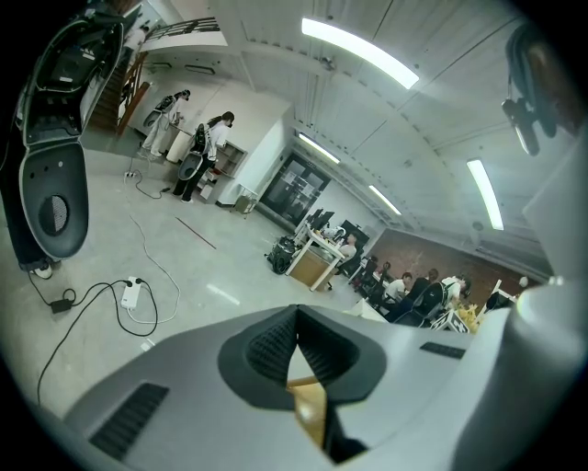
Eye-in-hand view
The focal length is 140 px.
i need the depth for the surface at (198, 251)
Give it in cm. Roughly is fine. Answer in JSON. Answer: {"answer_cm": 127}
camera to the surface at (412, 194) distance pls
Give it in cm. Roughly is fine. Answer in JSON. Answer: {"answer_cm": 262}
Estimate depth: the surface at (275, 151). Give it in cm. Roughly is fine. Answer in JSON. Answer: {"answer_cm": 344}
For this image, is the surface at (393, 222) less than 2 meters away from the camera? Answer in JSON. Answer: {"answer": false}
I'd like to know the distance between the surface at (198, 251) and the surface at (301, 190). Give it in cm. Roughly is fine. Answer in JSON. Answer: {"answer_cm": 364}
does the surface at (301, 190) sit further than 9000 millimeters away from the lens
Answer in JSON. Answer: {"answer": false}
